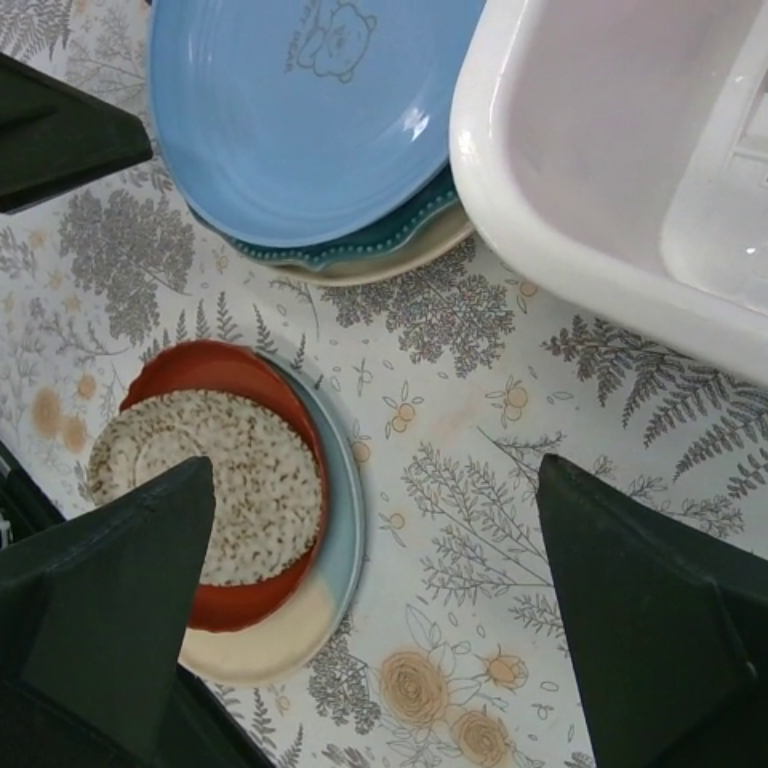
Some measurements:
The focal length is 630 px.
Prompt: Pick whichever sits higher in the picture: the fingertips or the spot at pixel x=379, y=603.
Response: the fingertips

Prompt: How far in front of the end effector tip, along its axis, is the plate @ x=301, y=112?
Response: 0.211 meters

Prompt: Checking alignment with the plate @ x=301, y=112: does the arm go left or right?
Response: left

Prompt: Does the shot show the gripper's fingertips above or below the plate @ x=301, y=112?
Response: below

